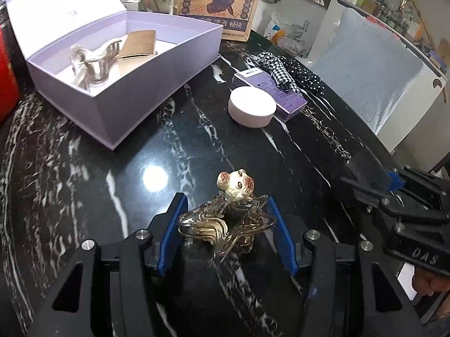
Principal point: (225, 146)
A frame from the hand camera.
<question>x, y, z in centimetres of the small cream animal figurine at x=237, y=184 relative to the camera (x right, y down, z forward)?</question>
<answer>(0.7, 2.0, 10.5)</answer>
